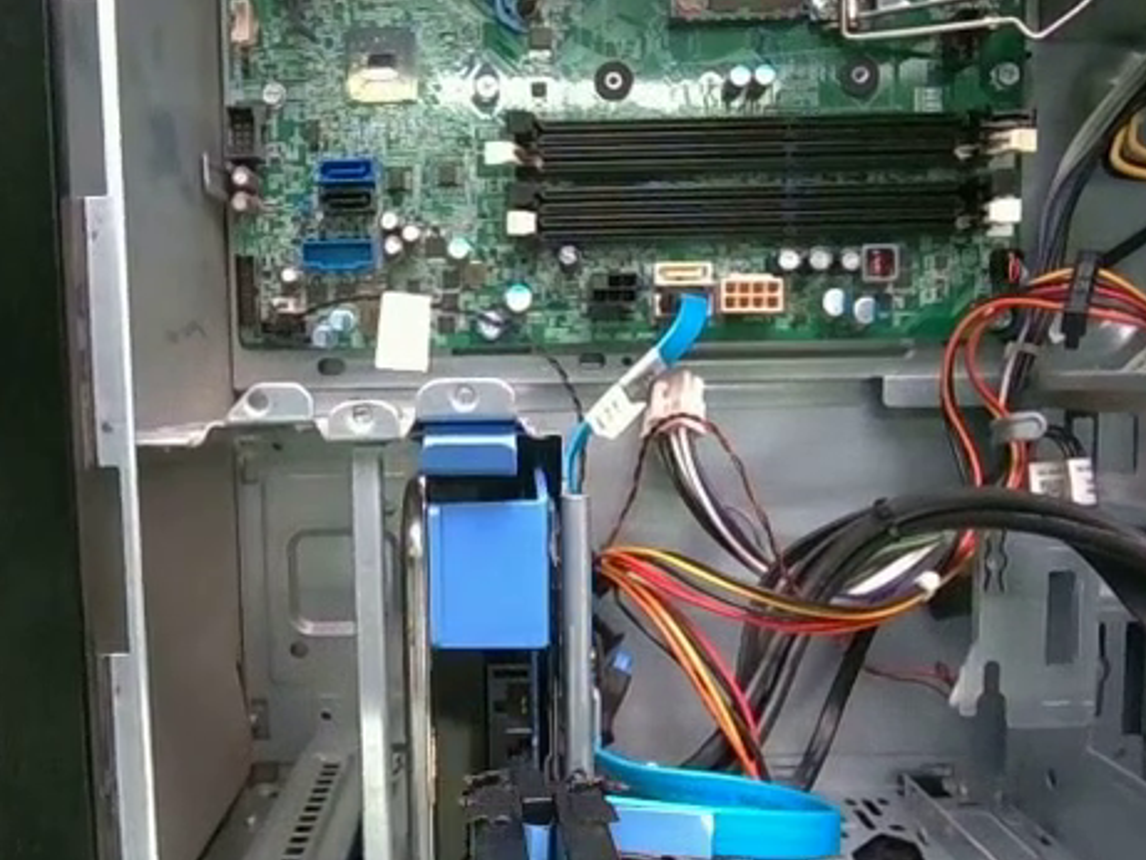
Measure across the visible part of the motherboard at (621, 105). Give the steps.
Physical span ≈ 24.3 cm
Edges: (227, 105), (1022, 105)
Span in pixels = 1022 - 227 = 795 px
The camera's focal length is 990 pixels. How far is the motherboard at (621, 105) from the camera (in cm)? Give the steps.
Distance = focal length × physical span / span in pixels = 990 × 24.3 / 795 = 30.3 cm
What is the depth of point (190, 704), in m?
0.263
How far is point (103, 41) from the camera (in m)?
0.160
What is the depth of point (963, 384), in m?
0.304
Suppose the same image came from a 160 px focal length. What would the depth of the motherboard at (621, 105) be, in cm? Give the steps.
Distance = focal length × physical span / span in pixels = 160 × 24.3 / 795 = 4.9 cm
